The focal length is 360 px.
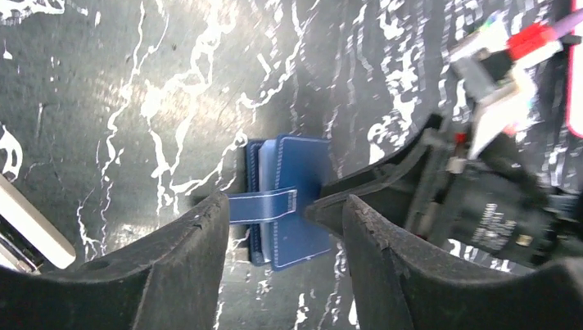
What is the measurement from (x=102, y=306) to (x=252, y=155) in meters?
0.24

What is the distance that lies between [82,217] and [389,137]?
286 millimetres

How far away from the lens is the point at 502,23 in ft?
1.56

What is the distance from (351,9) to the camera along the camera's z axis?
0.34m

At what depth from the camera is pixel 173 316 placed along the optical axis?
0.08 meters

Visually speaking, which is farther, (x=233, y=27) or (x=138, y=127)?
(x=233, y=27)

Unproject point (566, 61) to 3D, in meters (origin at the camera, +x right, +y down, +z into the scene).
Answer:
(0.435, -0.165, 0.553)

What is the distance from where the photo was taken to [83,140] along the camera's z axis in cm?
22.9

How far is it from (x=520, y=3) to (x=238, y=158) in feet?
1.58

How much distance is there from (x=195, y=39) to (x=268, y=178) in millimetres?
118

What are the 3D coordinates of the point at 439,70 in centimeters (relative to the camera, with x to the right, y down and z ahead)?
(17.3, -11.0, 41.1)

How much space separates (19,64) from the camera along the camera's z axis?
0.21m

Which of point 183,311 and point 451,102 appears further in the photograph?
point 451,102

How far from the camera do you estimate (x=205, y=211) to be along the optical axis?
12.0 cm

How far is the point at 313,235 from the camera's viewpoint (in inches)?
11.89

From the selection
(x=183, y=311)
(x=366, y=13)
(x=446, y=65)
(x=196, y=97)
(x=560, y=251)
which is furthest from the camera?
(x=446, y=65)

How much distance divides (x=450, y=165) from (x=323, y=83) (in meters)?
0.16

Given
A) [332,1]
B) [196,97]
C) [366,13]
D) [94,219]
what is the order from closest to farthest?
[94,219] < [196,97] < [332,1] < [366,13]

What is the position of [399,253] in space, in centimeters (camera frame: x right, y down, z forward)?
(2.6, 2.1, 8.4)

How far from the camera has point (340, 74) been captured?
336mm

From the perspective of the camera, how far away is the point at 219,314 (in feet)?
0.93

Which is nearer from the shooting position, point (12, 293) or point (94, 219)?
point (12, 293)
